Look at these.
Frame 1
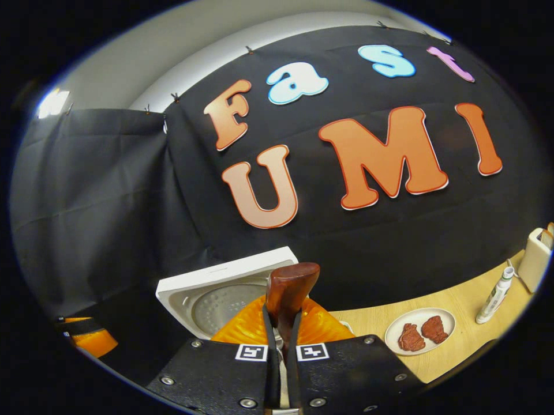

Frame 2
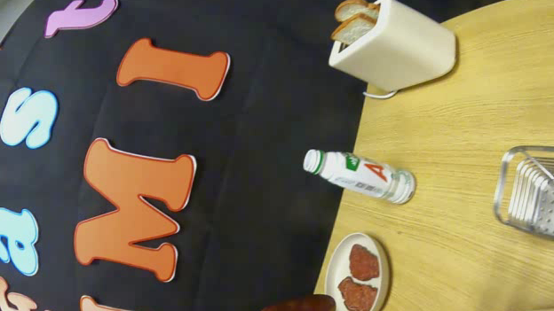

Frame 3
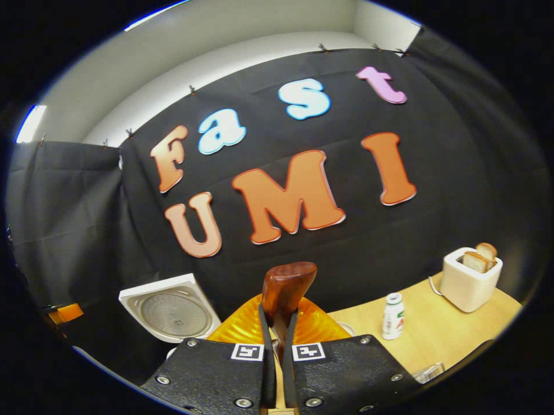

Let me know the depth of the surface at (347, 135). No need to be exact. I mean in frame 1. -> 20 in
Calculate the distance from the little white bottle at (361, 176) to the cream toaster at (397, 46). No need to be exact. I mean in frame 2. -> 10 in
